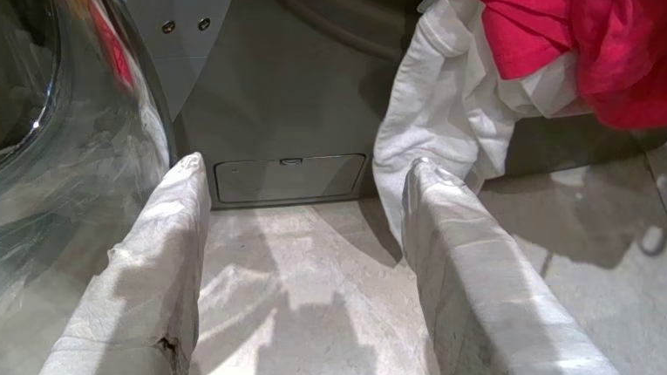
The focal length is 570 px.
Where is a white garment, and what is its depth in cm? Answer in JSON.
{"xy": [456, 106], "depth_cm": 36.5}
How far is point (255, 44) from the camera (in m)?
0.376
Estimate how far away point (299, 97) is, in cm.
44.7
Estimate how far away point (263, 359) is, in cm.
67.9
